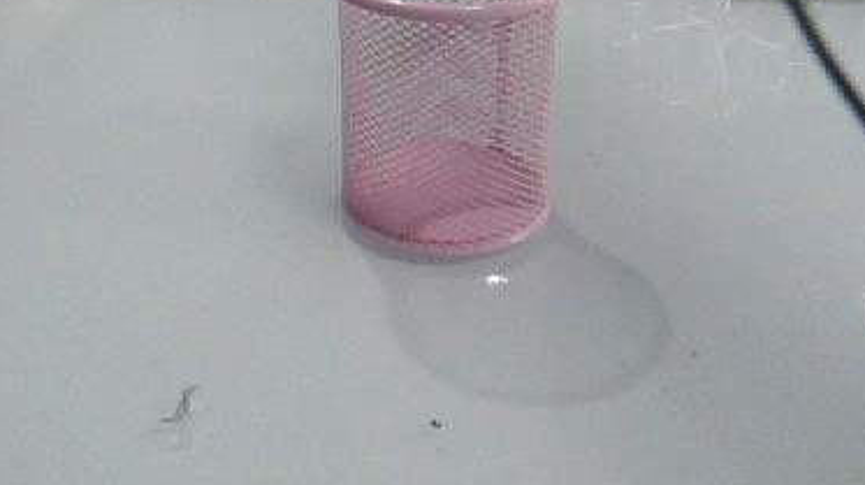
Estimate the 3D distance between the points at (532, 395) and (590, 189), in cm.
12.5
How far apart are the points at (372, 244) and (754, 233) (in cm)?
14.3
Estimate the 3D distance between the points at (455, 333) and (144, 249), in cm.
12.3
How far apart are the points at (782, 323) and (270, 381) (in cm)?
17.0
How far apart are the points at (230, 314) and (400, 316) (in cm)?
5.7
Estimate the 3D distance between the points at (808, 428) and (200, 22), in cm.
39.0
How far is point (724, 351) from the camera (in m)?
0.366
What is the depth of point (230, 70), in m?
0.566
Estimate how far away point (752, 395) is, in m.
0.346
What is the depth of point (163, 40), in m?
0.599
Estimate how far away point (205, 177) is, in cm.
47.0
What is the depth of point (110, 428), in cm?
33.7
